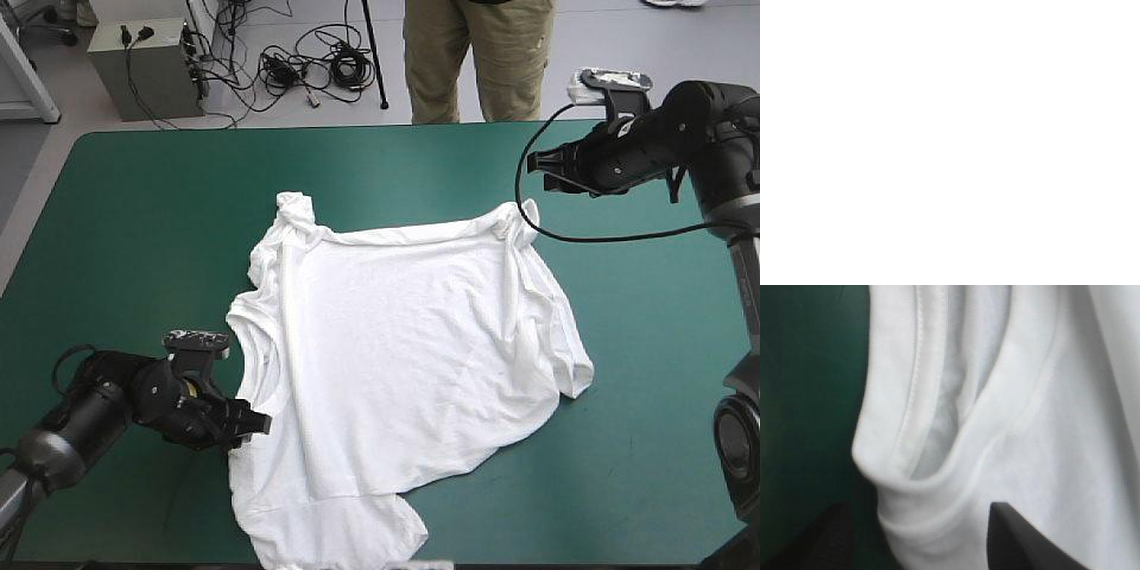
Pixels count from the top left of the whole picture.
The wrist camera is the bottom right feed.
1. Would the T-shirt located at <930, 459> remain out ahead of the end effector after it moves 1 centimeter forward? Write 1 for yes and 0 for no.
1
